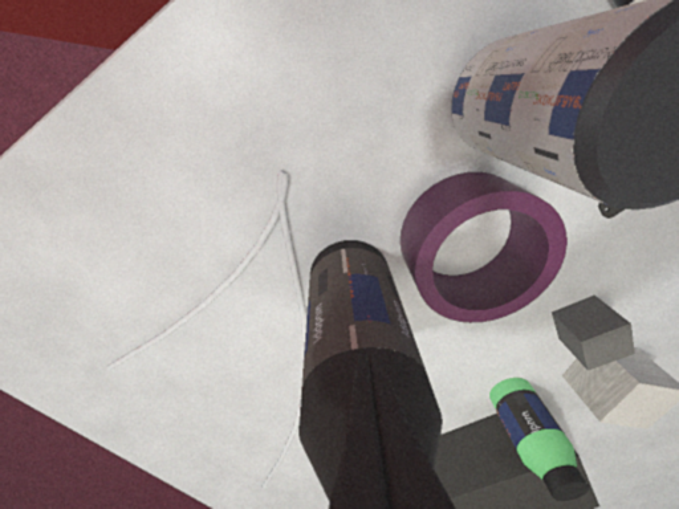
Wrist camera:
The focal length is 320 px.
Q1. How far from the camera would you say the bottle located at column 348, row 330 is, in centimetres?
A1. 15.8 cm

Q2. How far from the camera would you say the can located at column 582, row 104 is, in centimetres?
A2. 9.9 cm

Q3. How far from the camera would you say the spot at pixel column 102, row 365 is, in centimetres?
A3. 29.9 cm

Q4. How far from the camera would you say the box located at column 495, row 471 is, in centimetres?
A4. 31.8 cm

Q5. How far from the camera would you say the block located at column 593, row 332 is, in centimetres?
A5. 25.9 cm

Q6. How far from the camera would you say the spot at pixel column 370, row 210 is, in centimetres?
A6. 23.7 cm

